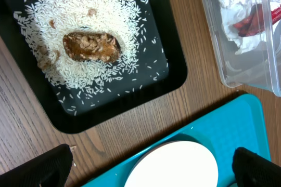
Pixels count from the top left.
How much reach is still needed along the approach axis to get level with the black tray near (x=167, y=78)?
about 18.4 cm

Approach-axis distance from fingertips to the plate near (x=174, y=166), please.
about 14.6 cm

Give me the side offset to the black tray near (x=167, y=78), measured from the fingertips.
right by 2.3 cm

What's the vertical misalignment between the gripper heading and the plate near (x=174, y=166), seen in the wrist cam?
down by 18.0 cm

